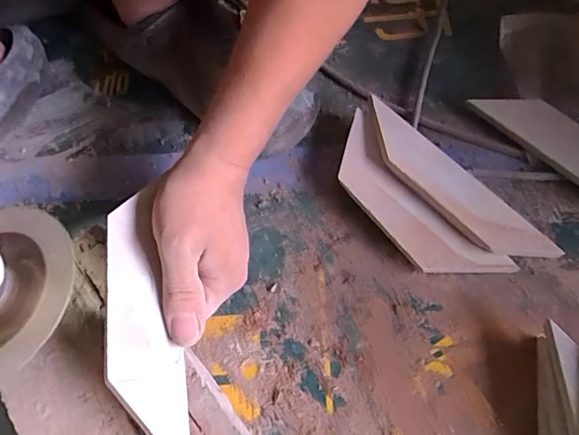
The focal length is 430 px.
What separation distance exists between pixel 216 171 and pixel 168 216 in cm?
4.3

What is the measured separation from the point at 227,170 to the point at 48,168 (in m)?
0.219

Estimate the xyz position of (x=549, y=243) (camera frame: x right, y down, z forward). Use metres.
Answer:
(0.204, 0.020, 0.332)

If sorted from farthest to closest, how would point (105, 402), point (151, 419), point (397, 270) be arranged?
point (397, 270)
point (105, 402)
point (151, 419)

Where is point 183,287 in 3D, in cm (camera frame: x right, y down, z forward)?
(-6.4, 4.2, 26.6)

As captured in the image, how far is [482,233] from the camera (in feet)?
1.061

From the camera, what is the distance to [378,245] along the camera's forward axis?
352mm

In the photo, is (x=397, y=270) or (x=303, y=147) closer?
(x=397, y=270)

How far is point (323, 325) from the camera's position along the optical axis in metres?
0.326

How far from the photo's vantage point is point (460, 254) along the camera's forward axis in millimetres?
328

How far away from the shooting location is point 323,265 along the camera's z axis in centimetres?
34.7

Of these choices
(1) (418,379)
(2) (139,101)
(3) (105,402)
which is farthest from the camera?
(2) (139,101)

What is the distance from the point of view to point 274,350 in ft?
1.049

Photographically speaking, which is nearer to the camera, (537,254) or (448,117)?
(537,254)

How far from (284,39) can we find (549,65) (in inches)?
10.55

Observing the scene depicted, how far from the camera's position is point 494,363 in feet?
0.995

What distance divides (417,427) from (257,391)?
0.113m

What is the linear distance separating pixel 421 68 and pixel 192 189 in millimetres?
271

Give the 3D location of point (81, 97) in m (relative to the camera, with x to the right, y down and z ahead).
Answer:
(-0.209, -0.120, 0.445)

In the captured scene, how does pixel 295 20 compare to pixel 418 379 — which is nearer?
pixel 295 20

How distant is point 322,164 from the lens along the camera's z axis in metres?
0.387

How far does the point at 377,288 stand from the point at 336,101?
0.189m

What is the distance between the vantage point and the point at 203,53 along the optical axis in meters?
0.381
